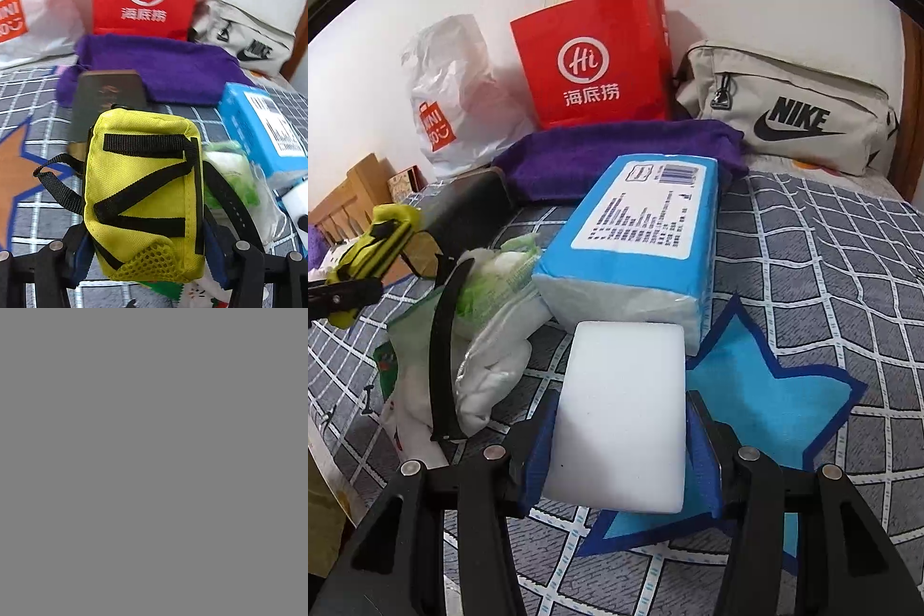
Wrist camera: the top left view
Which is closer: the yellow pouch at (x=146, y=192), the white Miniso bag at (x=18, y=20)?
The yellow pouch
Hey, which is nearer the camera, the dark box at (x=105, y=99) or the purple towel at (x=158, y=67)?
The dark box
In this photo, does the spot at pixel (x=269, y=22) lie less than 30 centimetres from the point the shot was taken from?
No
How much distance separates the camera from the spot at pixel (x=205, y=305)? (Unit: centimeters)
About 12.8 centimetres
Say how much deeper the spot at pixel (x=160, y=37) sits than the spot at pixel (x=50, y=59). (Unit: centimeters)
About 5.7 centimetres
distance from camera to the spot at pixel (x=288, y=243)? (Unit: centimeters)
About 18.2 centimetres
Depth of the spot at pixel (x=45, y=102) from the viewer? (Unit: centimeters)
About 25.3 centimetres
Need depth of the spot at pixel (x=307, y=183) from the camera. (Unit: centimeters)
About 18.3 centimetres
